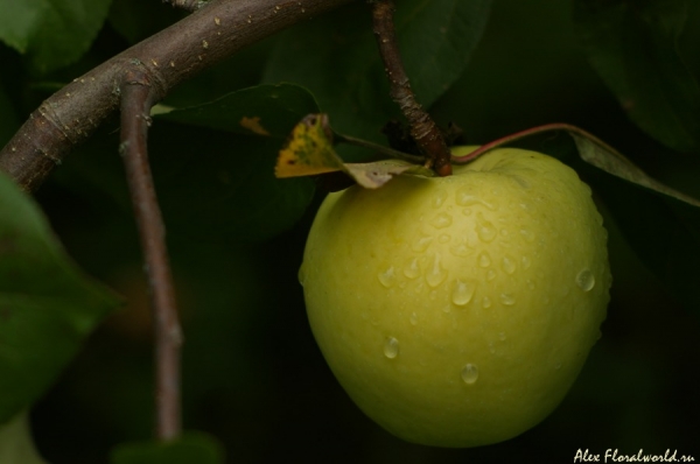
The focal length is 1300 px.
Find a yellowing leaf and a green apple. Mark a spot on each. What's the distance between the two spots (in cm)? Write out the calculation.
Yellowing leaf: pixel (326, 160), depth: about 32.0 cm
Green apple: pixel (459, 296), depth: about 32.2 cm
Gap across the image: about 4.7 cm
Depth gap = 32.2 - 32.0 = 0.2 cm
Distance = sqrt(gap across the image^2 + depth gap^2) = sqrt(4.7^2 + 0.2^2) = 4.7 cm
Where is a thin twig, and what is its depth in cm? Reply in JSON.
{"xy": [152, 252], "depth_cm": 27.9}
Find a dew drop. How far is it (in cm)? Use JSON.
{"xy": [470, 199], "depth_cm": 33.0}
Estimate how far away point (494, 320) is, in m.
0.323
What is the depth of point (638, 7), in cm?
42.0
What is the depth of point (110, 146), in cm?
39.0
